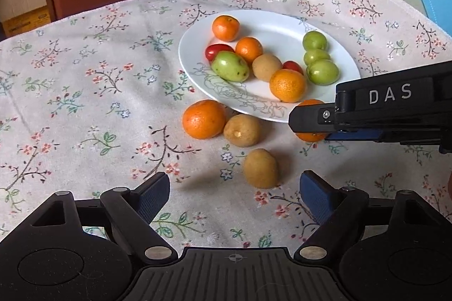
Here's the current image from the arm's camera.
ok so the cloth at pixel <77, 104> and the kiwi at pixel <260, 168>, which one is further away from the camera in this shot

Of the cloth at pixel <77, 104> and the kiwi at pixel <260, 168>, the more distant from the viewpoint is the cloth.

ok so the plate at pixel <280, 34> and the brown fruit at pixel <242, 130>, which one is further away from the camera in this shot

Of the plate at pixel <280, 34> and the brown fruit at pixel <242, 130>, the more distant from the viewpoint is the plate.

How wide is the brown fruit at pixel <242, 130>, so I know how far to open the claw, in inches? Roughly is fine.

The width across the brown fruit at pixel <242, 130> works out to 1 inch.

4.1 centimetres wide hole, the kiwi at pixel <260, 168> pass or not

yes

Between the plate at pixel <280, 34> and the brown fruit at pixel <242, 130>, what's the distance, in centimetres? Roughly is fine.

The real-world distance between the plate at pixel <280, 34> and the brown fruit at pixel <242, 130> is approximately 19 centimetres.

